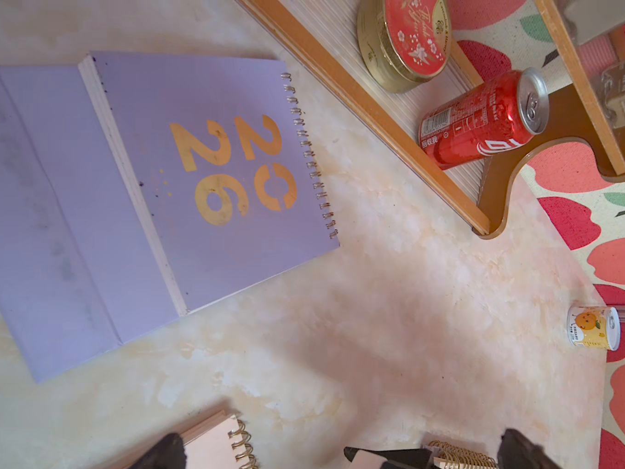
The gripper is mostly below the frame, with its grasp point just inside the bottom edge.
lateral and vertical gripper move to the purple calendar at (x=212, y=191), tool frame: left by 0.086m, up by 0.038m
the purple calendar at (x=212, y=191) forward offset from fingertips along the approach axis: 0.150m
